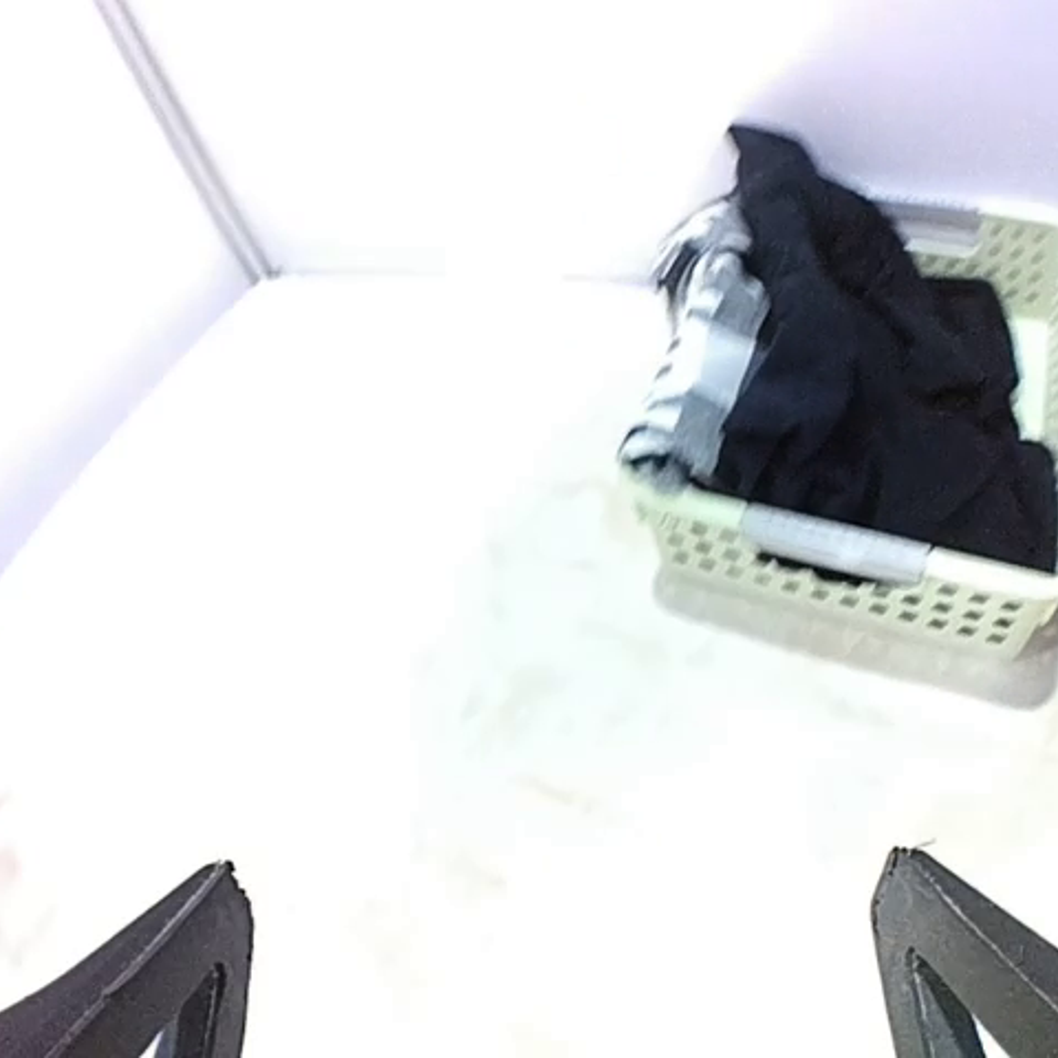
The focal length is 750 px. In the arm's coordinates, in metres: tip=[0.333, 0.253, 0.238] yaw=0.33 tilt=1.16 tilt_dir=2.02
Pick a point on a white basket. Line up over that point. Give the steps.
White basket: at (935, 594)
Where the gripper would land: (714, 1007)
Offset right in the image: about 0.116 m
Offset up in the image: about 0.142 m
Image right, in the arm's axes = (cos(yaw), sin(yaw)) = (cos(0.33), sin(0.33)) = (0.946, 0.324)
Image up, in the arm's axes = (-sin(yaw), cos(yaw)) = (-0.324, 0.946)
Move = offset right * image right + offset up * image up = 0.116 * (0.946, 0.324) + 0.142 * (-0.324, 0.946) = (0.064, 0.172) m
Goal = tip + move = (0.333, 0.253) + (0.064, 0.172) = (0.397, 0.425) m
Distance to move = sqrt(0.064^2 + 0.172^2) = 0.184 m
Lined up to begin with (within 0.02 m)? 0.184 >= 0.02, so no
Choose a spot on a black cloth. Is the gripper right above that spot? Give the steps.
Black cloth: at (871, 419)
Where the gripper would land: (714, 1007)
Offset right in the image: about 0.120 m
Offset up in the image: about 0.252 m
Image right, in the arm's axes = (cos(yaw), sin(yaw)) = (cos(0.33), sin(0.33)) = (0.946, 0.324)
Image up, in the arm's axes = (-sin(yaw), cos(yaw)) = (-0.324, 0.946)
Move = offset right * image right + offset up * image up = 0.120 * (0.946, 0.324) + 0.252 * (-0.324, 0.946) = (0.032, 0.277) m
Goal = tip + move = (0.333, 0.253) + (0.032, 0.277) = (0.365, 0.530) m
Distance to move = sqrt(0.032^2 + 0.277^2) = 0.279 m
Lined up (within 0.02 m)? 0.279 >= 0.02, so no
